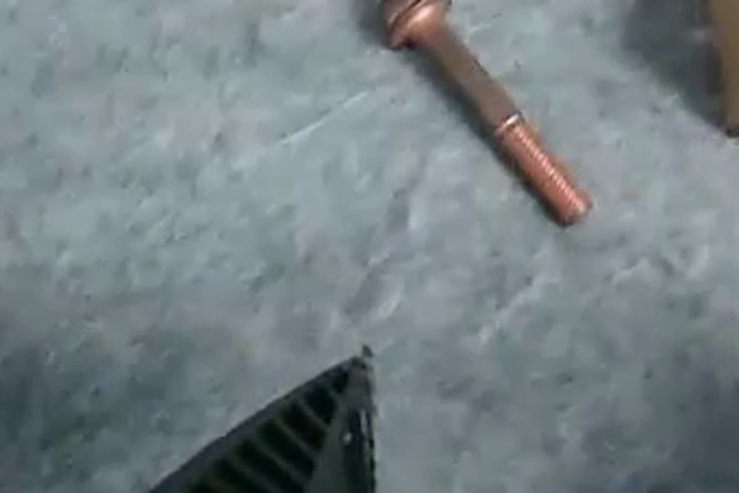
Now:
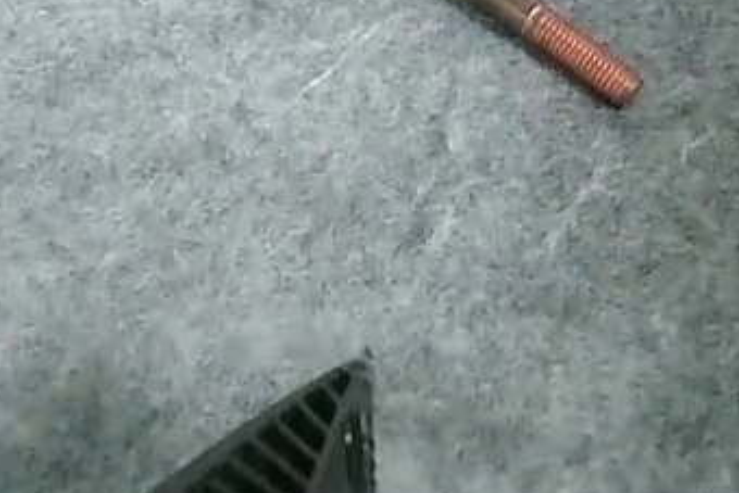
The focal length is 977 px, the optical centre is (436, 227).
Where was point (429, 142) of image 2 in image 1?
[390, 216]
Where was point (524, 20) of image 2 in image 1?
[500, 126]
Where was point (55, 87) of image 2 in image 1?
[44, 78]
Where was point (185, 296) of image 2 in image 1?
[133, 311]
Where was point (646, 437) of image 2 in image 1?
out of view
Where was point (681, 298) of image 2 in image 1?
[588, 411]
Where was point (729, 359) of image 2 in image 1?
[619, 477]
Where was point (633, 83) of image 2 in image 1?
[583, 206]
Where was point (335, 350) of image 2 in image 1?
[266, 394]
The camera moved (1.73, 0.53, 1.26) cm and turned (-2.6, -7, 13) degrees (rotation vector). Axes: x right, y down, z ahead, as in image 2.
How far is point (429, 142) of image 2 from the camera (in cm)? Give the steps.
Same point in image 1: (390, 216)
Lens distortion: small
Without the rotation = (390, 216) rotated by (2.6, 7, -13) degrees = (502, 169)
Shift in x = 502 - 429 = 73 px
Pixels from centre = 502 - 436 = 66 px
Depth = (focal length · move right - pixels from centre · move ahead) / shift = (977 · 1.73 - 66 · 1.26) / 73 = (1690.21 - 83.16) / 73 = 1607.05 / 73 = 22.0 cm
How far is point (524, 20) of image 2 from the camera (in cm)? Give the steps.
Same point in image 1: (500, 126)
Lens distortion: small
Without the rotation = (500, 126) rotated by (2.6, 7, -13) degrees = (591, 54)
Shift in x = 591 - 524 = 67 px
Pixels from centre = 591 - 436 = 155 px
Depth = (focal length · move right - pixels from centre · move ahead) / shift = (977 · 1.73 - 155 · 1.26) / 67 = (1690.21 - 195.3) / 67 = 1494.91 / 67 = 22.3 cm
